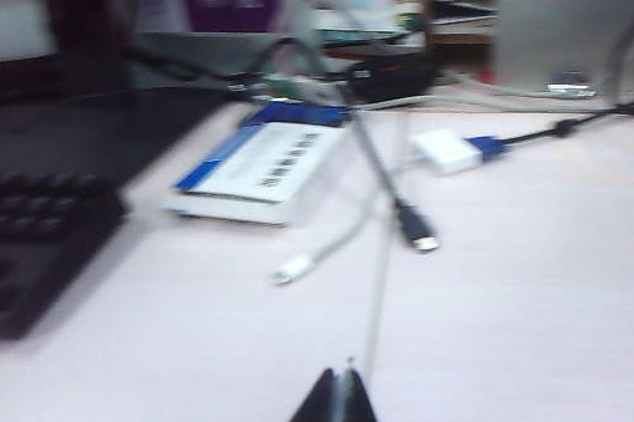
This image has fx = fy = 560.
Given the gripper's current pointing direction, how far ahead of the fingertips is the blue-white box located at <267, 163>? No need to be exact.
Answer: 35 cm.
How far is it, along the gripper's heading, from the fingertips to the black keyboard located at <36, 238>? No need to be exact.
Answer: 23 cm.
How far does the blue-white box located at <267, 163> sit to either side of the jaws? No need to be exact.
Answer: Left by 10 cm.
